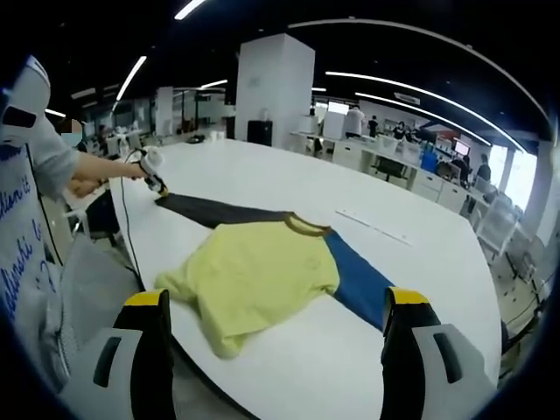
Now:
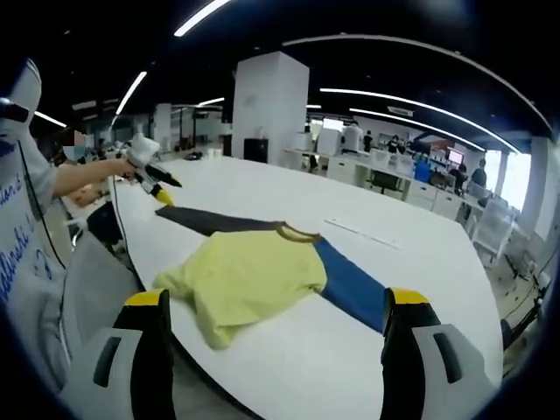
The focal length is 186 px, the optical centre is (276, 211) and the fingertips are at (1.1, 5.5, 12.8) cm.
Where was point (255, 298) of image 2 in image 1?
[262, 301]
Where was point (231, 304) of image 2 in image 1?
[237, 307]
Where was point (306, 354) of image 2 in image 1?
[317, 361]
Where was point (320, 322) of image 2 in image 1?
[332, 326]
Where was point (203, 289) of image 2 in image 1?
[207, 292]
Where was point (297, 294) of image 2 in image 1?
[309, 296]
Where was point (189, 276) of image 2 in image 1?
[192, 277]
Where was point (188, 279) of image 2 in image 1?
[191, 282]
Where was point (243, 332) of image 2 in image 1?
[252, 339]
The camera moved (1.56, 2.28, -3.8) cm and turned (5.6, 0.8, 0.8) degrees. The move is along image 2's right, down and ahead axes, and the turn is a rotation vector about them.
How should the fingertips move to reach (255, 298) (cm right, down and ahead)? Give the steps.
In image 1: (262, 301)
Lens distortion: small
With the camera's turn undone = (262, 301) rotated by (-5.6, -0.8, -0.8) degrees = (260, 325)
Shift in y = 325 - 298 = 27 px
Pixels from centre = 325 - 211 = 114 px
Depth = (focal length · move down - pixels from centre · move ahead) / shift = (186 · 2.28 - 114 · (-3.8)) / 27 = (424.08 - (-433.2)) / 27 = 857.28 / 27 = 31.8 cm
Right of the camera ≈ -4.1 cm
Down from the camera ≈ 16.4 cm
Offset = (right, down, depth) - fingertips = (-4.1, 16.4, 31.8) - (1.1, 5.5, 12.8) = (-5.2, 10.9, 19.0) cm
Would the fingertips close on that exact spot? no
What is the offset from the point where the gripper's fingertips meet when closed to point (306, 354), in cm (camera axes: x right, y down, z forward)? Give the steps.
In image 1: (317, 361)
Lens distortion: too large to triangulate
Depth by eye ≈ 22.2 cm
Right of the camera ≈ 4.6 cm
Down from the camera ≈ 22.3 cm
Offset = (right, down, depth) - fingertips = (4.6, 22.3, 22.2) - (1.1, 5.5, 12.8) = (3.5, 16.8, 9.4) cm
Would the fingertips close on that exact spot? no
